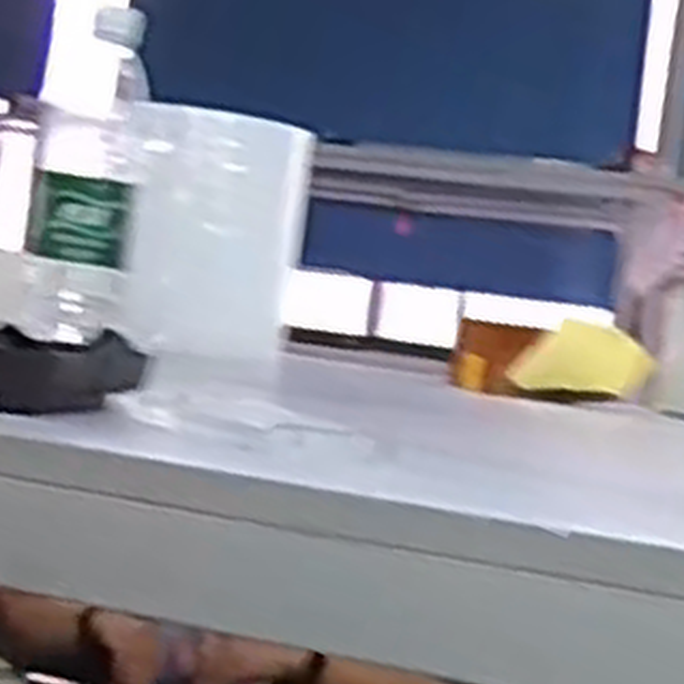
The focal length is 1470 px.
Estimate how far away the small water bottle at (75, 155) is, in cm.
87.6
